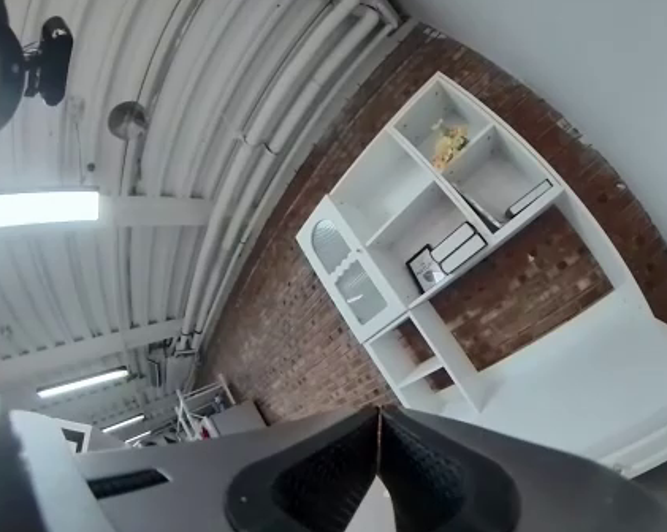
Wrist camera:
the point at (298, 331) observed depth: 186 cm
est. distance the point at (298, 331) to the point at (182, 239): 143 cm
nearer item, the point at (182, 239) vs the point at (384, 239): the point at (384, 239)
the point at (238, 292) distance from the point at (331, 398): 142 cm
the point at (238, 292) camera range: 244 cm
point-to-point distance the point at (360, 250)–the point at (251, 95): 137 cm
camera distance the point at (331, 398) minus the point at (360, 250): 66 cm
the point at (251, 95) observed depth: 148 cm
